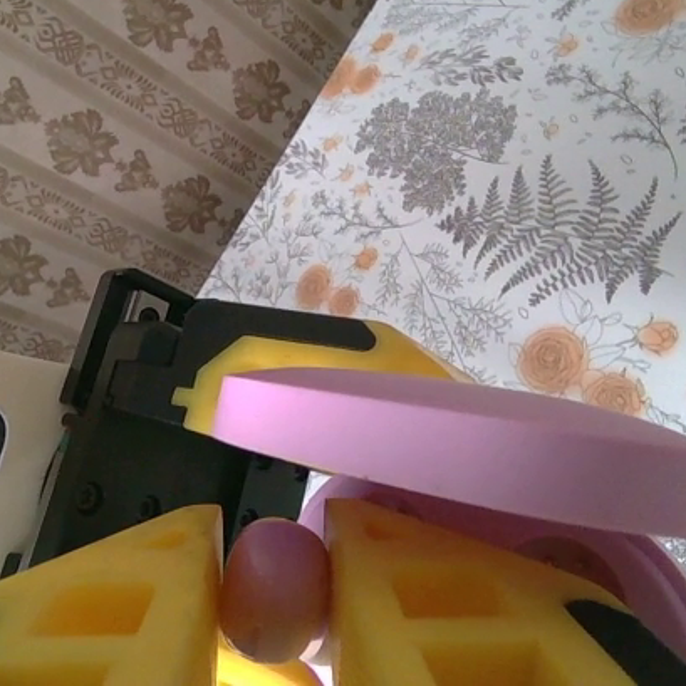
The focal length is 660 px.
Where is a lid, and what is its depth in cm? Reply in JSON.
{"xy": [480, 443], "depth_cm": 5.7}
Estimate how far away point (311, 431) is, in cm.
6.7
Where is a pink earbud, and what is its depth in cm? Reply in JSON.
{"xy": [274, 586], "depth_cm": 7.5}
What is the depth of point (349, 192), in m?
0.563
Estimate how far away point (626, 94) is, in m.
0.408
